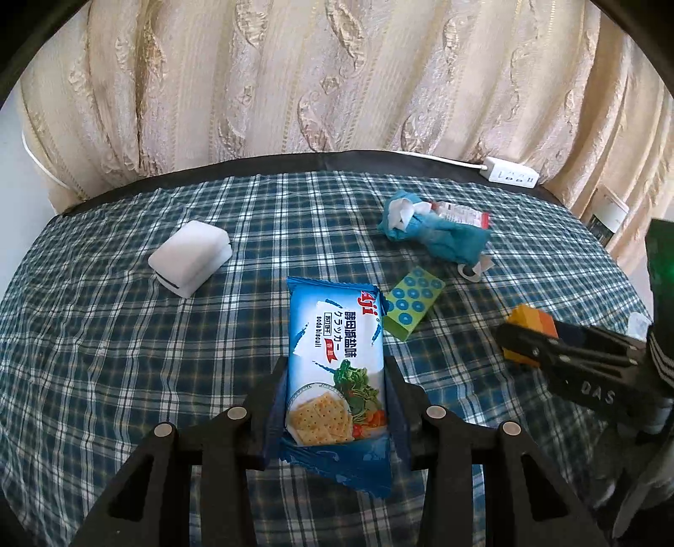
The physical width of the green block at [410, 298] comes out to 3 cm.
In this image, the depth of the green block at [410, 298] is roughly 18 cm.
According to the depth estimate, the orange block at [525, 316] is 15 cm from the camera.
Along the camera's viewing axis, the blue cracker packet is 9 cm out.
